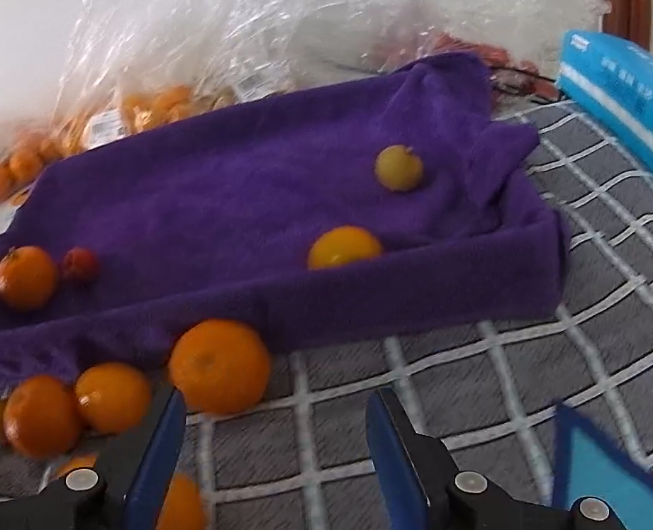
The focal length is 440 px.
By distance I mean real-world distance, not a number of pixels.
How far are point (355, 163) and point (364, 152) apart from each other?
0.58 inches

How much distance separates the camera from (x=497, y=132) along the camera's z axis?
22.1 cm

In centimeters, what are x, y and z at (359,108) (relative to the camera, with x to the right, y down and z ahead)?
(2.7, -12.1, 32.5)

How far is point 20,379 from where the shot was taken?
191mm

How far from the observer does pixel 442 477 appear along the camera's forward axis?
2.86 inches

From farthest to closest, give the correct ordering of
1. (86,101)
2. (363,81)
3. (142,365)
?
(86,101) > (363,81) > (142,365)

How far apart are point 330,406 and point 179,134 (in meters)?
0.252

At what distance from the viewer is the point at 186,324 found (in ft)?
0.584

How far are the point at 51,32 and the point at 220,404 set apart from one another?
48.7cm

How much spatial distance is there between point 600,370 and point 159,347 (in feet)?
0.634

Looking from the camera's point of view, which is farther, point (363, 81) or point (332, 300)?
point (363, 81)

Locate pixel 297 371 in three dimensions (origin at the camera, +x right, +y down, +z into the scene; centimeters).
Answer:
(-1.2, 4.7, 18.7)

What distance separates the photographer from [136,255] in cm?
25.8

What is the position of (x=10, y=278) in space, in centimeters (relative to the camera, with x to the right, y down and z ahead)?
(-18.9, 0.6, 21.4)

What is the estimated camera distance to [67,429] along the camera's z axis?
0.518 ft

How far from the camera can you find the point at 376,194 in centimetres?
26.1

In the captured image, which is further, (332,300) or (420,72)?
(420,72)

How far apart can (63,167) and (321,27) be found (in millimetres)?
248

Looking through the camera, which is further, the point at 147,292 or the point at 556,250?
the point at 147,292

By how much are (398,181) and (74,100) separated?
0.350 metres

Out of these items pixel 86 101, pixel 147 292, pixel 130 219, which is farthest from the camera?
pixel 86 101

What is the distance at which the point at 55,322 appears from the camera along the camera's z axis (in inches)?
6.98

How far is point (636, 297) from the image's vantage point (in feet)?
0.551
